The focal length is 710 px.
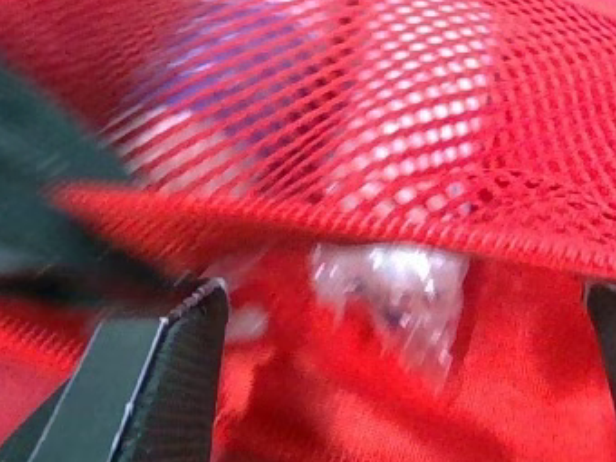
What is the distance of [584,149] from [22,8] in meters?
0.103

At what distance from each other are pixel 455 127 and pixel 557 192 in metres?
0.018

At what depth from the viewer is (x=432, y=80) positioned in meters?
0.114

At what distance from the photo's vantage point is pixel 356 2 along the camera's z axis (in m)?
0.126

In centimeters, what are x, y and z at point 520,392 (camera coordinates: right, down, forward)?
(3.6, 2.7, 11.8)

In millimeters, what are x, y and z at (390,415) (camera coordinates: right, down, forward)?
(14, 32, 119)

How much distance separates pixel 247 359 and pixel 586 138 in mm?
66

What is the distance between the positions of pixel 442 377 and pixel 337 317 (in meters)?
0.021

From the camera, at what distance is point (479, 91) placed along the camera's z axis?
113 mm

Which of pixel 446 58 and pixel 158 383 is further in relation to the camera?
pixel 446 58

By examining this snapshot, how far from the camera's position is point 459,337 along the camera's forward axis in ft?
0.381

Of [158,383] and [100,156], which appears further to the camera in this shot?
[100,156]

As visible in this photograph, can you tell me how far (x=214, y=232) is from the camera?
99 mm

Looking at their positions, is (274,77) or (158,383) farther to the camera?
(274,77)

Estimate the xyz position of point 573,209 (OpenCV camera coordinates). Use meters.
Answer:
(0.039, -0.003, 0.102)

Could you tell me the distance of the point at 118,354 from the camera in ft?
0.239

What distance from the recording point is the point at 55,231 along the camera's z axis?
9.4cm

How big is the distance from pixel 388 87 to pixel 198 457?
6.4 cm

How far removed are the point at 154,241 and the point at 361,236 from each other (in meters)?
0.029

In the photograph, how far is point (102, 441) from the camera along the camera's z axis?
0.063 meters

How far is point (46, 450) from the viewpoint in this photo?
6.3 centimetres
